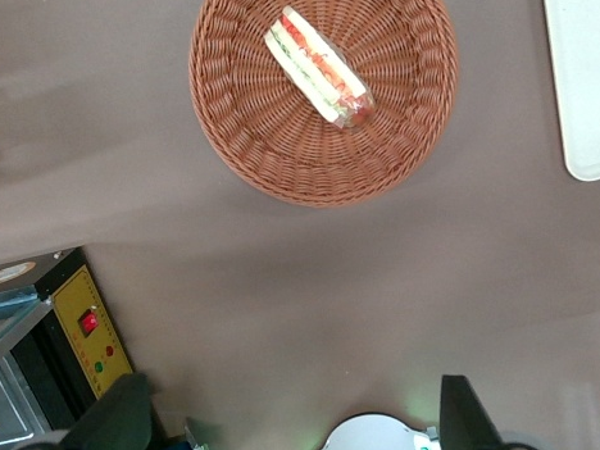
How far up or down in the gripper frame must the TCP shift to be aligned with the sandwich @ (317, 66)? Use mm. Format: JSON Positive means up. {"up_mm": 152}
would 700 mm of forward travel leave the gripper short of the sandwich @ (317, 66)
Format: JSON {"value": false}
